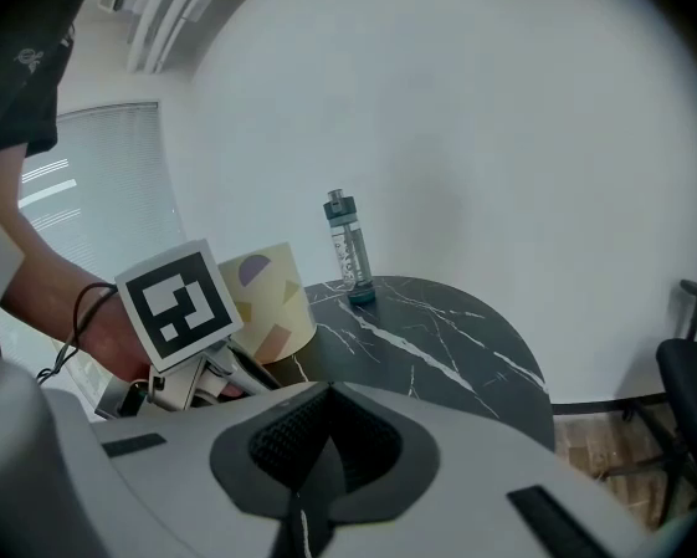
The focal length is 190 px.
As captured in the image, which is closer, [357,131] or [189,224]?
[357,131]

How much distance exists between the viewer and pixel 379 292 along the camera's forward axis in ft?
1.59

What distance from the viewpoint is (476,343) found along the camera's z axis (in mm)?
228

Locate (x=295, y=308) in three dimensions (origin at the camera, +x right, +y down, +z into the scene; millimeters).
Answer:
(-92, 51, 311)

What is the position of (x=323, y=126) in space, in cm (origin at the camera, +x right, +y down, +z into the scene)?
(-8.4, -57.3, 59.3)

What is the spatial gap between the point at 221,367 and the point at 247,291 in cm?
15.6

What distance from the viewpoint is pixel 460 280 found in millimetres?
586

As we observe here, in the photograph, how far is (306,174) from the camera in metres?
0.68

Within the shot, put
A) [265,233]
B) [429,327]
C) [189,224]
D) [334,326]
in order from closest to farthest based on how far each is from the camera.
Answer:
[429,327], [334,326], [265,233], [189,224]

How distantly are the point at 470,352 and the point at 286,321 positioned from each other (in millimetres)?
279

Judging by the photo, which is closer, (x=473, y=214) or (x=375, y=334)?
(x=375, y=334)

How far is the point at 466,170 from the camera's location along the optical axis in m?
0.46

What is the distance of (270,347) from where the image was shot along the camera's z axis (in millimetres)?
283

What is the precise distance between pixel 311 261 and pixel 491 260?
0.68 meters

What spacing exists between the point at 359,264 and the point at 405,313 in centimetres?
14.6

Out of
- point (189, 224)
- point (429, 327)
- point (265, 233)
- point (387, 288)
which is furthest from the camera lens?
point (189, 224)

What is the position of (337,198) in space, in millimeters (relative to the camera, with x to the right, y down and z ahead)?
(-22, -170, 379)

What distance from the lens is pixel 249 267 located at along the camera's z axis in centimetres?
25.3

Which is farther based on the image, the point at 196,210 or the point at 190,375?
the point at 196,210

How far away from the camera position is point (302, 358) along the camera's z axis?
0.953 feet

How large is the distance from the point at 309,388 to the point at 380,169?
65.6 cm

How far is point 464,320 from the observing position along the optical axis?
0.29 metres

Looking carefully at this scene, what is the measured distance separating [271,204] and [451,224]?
2.379ft
